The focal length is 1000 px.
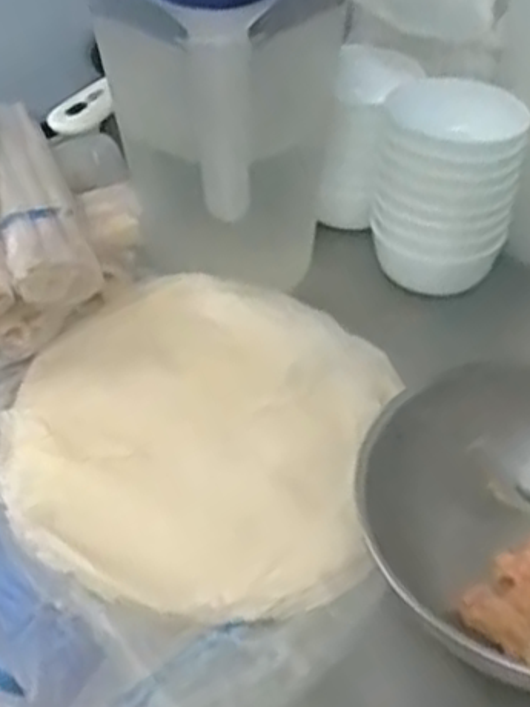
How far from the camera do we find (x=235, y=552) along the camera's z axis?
1.958 feet

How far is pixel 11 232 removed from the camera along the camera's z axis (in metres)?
0.71

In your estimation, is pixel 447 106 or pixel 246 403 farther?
pixel 447 106

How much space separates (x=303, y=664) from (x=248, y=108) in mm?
339

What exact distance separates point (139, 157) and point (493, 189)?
10.78 inches

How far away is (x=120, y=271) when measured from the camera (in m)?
0.77

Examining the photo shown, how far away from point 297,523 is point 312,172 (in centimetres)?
27.3

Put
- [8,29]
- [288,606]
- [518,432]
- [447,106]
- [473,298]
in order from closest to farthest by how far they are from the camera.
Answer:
1. [288,606]
2. [518,432]
3. [447,106]
4. [473,298]
5. [8,29]

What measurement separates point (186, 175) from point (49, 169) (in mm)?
200

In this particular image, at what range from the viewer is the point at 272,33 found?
2.057 feet

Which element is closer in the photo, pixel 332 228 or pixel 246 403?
pixel 246 403

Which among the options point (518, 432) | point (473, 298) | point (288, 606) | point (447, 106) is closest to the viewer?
point (288, 606)

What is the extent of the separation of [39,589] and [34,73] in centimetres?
67.7

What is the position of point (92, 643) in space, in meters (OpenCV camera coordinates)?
(-0.099, 0.167, 0.578)

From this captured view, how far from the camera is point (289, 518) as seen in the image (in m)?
0.61

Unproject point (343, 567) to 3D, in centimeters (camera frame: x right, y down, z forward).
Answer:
(4.7, 12.8, 60.2)

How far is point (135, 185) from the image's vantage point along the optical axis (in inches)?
30.84

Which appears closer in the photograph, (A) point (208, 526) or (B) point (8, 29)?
(A) point (208, 526)

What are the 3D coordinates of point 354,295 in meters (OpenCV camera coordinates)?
(0.075, -0.049, 0.852)

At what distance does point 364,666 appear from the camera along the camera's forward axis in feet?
1.83

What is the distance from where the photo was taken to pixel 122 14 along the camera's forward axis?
0.66 m

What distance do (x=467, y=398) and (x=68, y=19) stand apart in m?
0.65

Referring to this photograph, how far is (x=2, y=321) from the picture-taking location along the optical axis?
71.2cm
